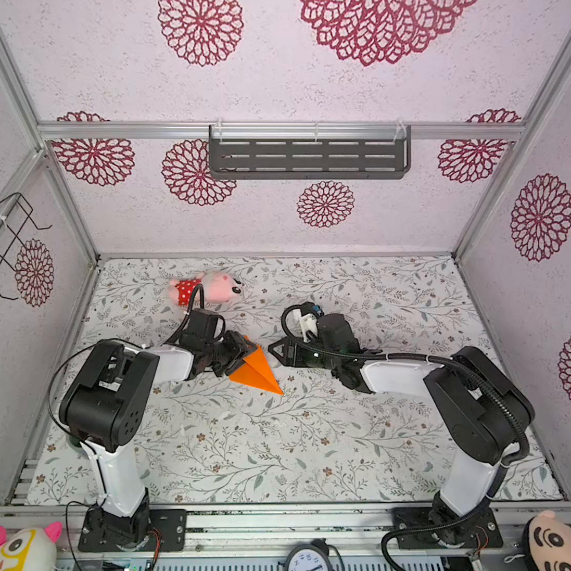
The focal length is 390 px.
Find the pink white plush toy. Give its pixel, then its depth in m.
(26, 548), 0.671 m
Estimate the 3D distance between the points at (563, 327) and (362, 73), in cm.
72.8
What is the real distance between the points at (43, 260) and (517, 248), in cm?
124.7
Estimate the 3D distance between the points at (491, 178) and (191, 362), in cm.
95.2
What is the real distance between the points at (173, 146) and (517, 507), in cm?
112.7
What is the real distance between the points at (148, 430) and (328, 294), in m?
0.61
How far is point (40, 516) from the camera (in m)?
0.79
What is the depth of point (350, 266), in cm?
122.2
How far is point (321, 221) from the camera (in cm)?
120.0
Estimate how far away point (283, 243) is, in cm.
126.7
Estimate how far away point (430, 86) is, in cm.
88.5
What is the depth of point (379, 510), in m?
0.79
